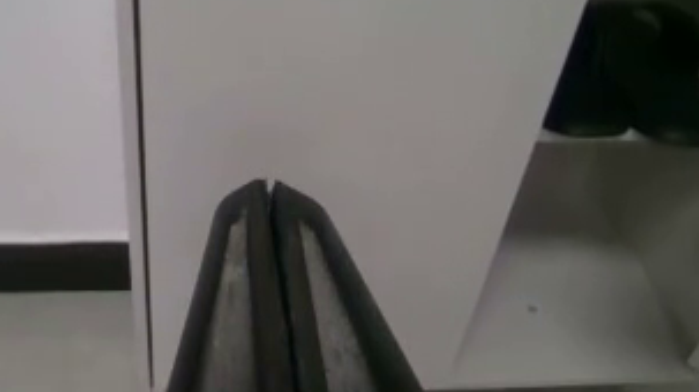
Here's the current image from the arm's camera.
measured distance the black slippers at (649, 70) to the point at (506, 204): 19.6 cm
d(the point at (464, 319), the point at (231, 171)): 22.6 cm
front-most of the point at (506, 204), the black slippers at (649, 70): The point at (506, 204)
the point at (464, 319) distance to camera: 57.6 cm
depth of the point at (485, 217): 51.4 cm
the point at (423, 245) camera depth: 51.8 cm
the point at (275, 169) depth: 45.1 cm
